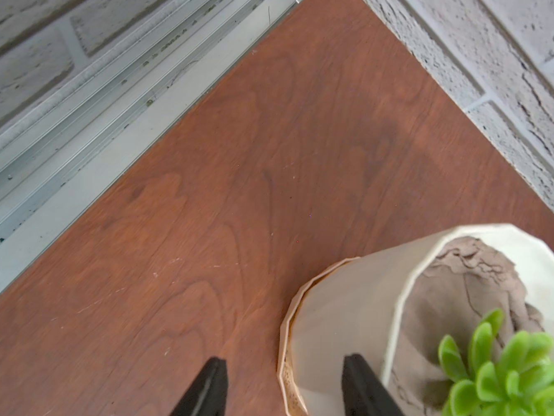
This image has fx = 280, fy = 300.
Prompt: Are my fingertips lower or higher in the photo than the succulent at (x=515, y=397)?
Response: In the photo, the fingertips appear higher than the succulent at (x=515, y=397).

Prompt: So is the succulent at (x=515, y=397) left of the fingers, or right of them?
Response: Right, that's it.

